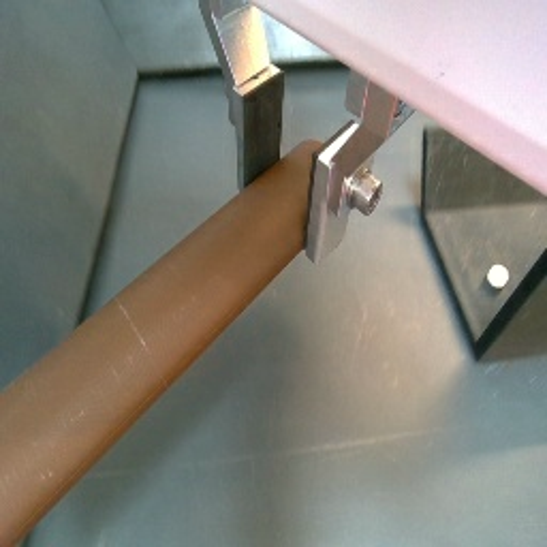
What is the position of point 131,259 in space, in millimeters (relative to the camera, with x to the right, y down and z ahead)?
(-83, -7, 205)

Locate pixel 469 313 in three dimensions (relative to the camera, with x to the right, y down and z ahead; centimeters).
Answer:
(10.9, 1.5, 17.9)

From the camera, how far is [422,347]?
17.7 cm

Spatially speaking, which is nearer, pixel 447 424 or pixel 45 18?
pixel 447 424

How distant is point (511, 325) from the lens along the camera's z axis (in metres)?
0.152

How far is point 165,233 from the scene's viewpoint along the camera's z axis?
8.46 inches

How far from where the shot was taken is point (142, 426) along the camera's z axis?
0.516ft

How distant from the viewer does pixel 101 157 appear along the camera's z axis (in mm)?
227

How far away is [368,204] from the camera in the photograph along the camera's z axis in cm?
12.5

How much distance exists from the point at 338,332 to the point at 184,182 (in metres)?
0.134

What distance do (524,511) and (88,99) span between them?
0.305 m

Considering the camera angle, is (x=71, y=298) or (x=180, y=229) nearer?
(x=71, y=298)

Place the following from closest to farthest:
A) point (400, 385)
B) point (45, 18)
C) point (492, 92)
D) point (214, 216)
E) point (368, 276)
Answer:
point (492, 92)
point (214, 216)
point (400, 385)
point (368, 276)
point (45, 18)

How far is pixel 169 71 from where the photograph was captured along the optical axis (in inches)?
11.72

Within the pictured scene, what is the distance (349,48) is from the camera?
7.3 cm

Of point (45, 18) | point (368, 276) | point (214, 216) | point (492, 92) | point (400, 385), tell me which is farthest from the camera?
point (45, 18)

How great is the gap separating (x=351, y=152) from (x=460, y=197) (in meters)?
0.131

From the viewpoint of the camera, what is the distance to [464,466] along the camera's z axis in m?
0.149

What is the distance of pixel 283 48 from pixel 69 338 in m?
0.264

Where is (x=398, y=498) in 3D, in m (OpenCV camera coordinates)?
(0.057, 0.072, 0.143)

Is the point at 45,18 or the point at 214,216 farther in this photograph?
the point at 45,18

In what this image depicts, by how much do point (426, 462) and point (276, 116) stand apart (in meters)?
0.136

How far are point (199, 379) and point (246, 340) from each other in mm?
28
